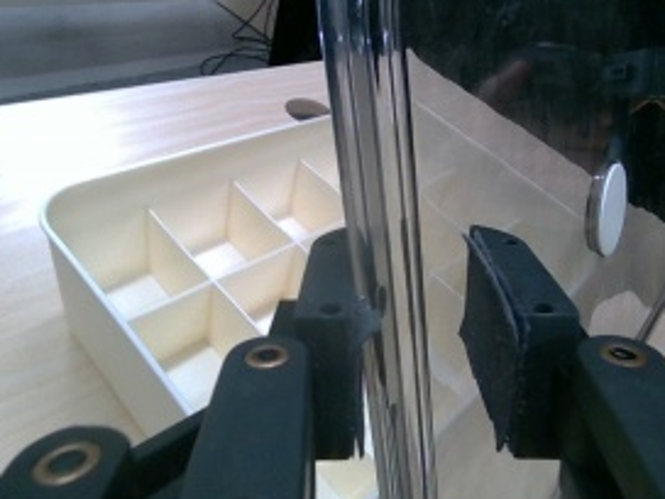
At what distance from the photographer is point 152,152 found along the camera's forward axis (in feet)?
1.361

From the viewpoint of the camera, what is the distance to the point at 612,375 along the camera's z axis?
6.5cm

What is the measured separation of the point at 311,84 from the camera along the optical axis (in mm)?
568

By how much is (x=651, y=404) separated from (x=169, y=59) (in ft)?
6.374

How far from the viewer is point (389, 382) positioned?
0.286 feet

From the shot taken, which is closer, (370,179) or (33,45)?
(370,179)

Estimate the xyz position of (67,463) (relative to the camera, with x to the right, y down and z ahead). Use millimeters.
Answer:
(-28, 23, 58)

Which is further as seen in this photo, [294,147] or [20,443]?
[294,147]

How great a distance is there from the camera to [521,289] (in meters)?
0.080

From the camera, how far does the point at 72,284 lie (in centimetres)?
24.6

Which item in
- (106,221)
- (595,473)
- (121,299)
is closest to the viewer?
(595,473)

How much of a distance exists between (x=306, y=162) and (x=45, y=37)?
168.3cm

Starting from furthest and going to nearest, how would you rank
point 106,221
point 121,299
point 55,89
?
point 55,89, point 121,299, point 106,221

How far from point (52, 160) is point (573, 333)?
390 mm

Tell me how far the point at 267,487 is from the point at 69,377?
0.847 ft

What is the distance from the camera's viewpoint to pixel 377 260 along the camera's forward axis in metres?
0.082

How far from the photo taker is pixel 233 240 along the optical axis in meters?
0.356

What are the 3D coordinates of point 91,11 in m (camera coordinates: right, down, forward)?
(-0.839, -0.835, 1.880)

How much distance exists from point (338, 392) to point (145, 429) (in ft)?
0.670

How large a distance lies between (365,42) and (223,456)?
57mm

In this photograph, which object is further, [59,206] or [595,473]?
[59,206]

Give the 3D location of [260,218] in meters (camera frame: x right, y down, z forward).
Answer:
(-0.043, -0.019, 0.326)

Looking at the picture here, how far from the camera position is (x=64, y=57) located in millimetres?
1641
